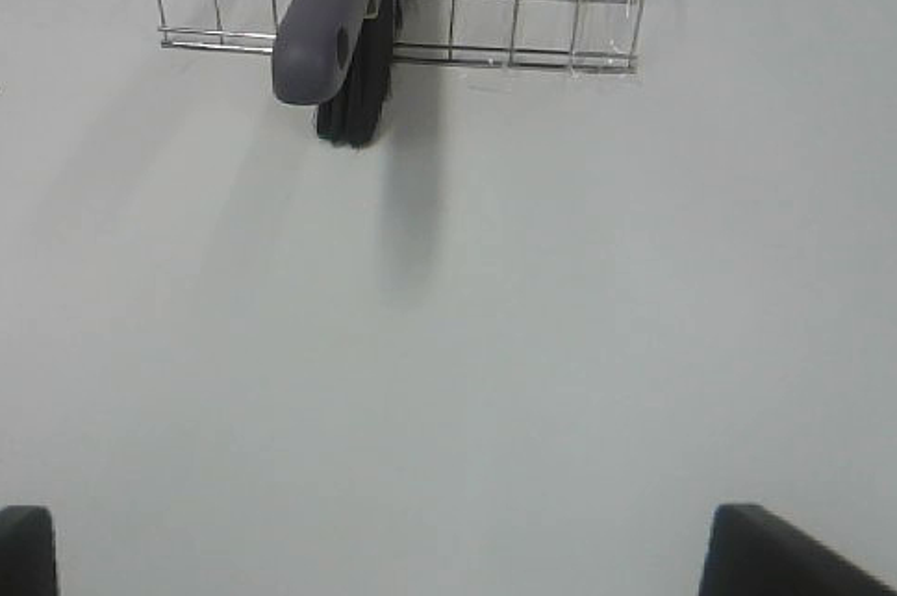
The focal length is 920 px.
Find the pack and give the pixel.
pack not found
